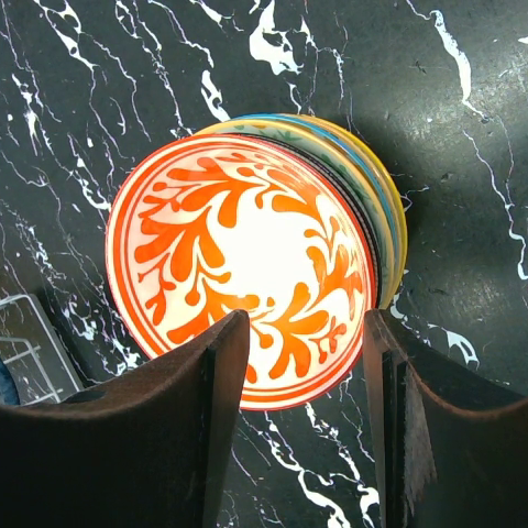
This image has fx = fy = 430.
1. Which side should I shove the rack near (20, 340) from, right or left, so it slides out of the frame across the more distant side edge?
A: left B: right
A
2. Sweeping sideways from the photo's centre, which direction gets you to the edge without ever passing the rack near (20, 340), left or right?
A: left B: right
B
